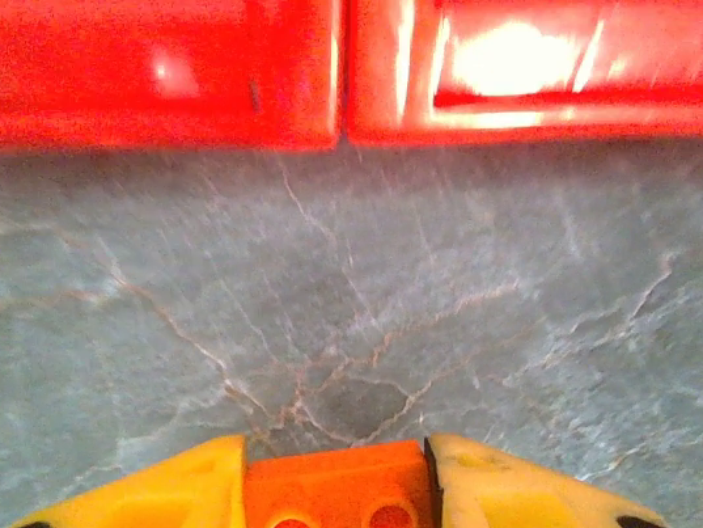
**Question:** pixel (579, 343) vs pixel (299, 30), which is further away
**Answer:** pixel (579, 343)

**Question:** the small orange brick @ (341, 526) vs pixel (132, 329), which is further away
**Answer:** pixel (132, 329)

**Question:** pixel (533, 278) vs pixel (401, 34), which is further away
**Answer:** pixel (533, 278)

